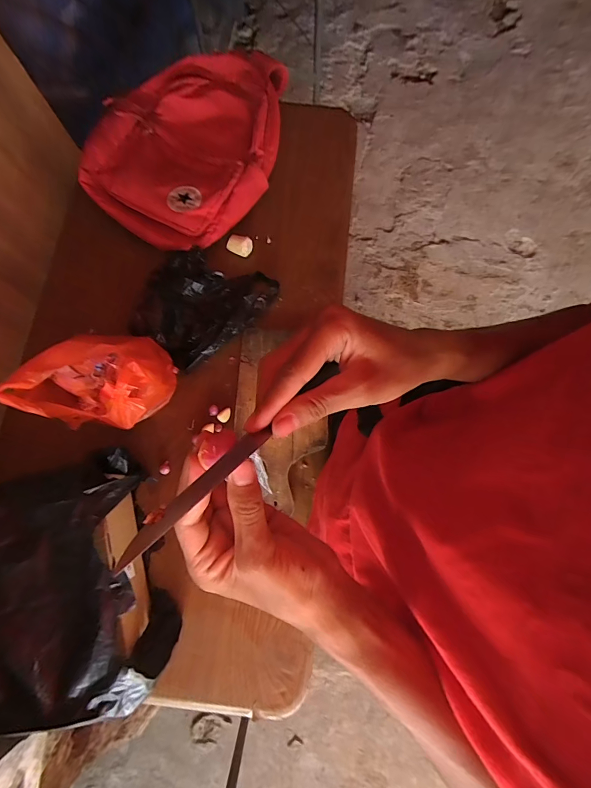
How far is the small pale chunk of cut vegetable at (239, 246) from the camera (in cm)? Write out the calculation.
Opposite edges: (225, 246), (253, 246)
Actual size ≈ 5.6 cm
Apparent size = 253 − 225 = 28 px
Focal length ≈ 370 px
Distance = focal length × actual size / apparent size = 370 × 5.6 / 28 = 74.0 cm
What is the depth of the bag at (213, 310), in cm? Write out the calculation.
Opposite edges: (257, 271), (180, 372)
Actual size ≈ 24.0 cm
Apparent size = √((257 − 180)² + (372 − 271)²) = 127 px
Distance = focal length × actual size / apparent size = 370 × 24.0 / 127 = 69.9 cm
